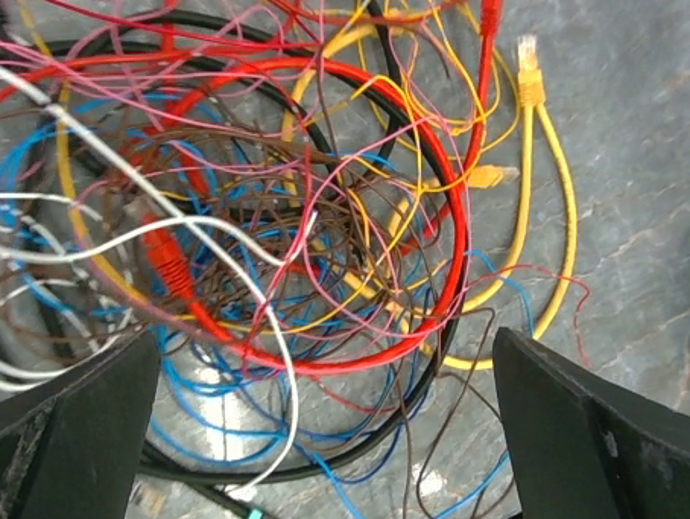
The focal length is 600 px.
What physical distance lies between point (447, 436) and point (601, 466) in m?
0.274

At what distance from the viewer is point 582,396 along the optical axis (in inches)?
3.93

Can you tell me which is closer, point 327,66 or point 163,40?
point 163,40

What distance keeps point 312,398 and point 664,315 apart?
30.6 cm

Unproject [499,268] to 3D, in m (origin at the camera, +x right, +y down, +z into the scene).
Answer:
(0.098, 0.006, 0.383)

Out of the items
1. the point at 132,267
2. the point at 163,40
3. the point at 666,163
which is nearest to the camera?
the point at 132,267

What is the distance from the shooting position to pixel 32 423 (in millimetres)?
87

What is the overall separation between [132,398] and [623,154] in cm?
43.3

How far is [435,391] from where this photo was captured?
0.351 metres

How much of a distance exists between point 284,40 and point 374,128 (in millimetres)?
70

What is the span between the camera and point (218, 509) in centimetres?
28.4

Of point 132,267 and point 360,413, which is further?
point 360,413

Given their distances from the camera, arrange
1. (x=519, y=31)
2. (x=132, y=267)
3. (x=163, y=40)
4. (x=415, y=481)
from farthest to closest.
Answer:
(x=519, y=31) > (x=415, y=481) > (x=163, y=40) > (x=132, y=267)

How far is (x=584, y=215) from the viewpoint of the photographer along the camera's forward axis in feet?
1.407

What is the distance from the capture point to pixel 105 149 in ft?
0.685

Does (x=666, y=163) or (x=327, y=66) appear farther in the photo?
(x=666, y=163)

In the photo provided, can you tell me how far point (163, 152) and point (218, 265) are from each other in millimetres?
57

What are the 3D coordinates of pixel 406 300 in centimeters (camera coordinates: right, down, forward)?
(3.5, 2.3, 33.7)

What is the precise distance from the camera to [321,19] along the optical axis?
0.306 meters

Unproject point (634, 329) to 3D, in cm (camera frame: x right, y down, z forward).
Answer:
(21.5, 5.2, 44.4)

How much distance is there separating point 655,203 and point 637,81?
97 mm

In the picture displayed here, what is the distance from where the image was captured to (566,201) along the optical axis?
0.419 metres

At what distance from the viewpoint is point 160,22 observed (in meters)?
0.283
